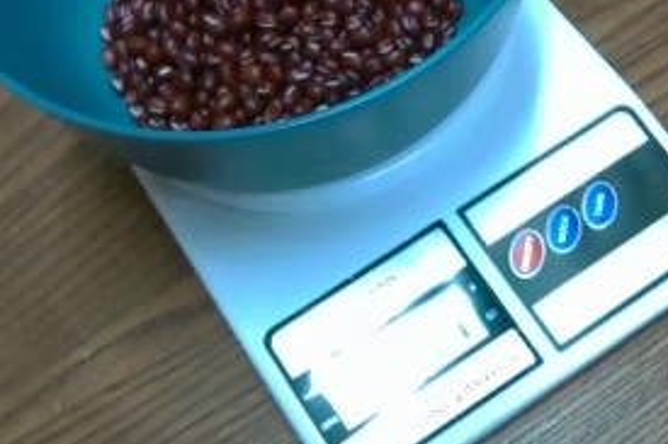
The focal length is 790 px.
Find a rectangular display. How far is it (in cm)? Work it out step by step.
Pixel: (404, 348)
Edges: (309, 413), (489, 289)
Span in pixels = √((489 - 309)² + (413 - 289)²) = 219 px
Physical span ≈ 6.7 cm
Depth = focal length · physical span / span in pixels = 790 · 6.7 / 219 = 24.2 cm
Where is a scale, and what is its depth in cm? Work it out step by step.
Pixel: (423, 287)
Edges: (245, 349), (637, 97)
Span in pixels = √((637 - 245)² + (349 - 97)²) = 466 px
Physical span ≈ 15.3 cm
Depth = focal length · physical span / span in pixels = 790 · 15.3 / 466 = 25.9 cm
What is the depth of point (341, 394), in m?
0.241
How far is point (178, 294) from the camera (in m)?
0.274
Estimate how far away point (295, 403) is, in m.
0.241
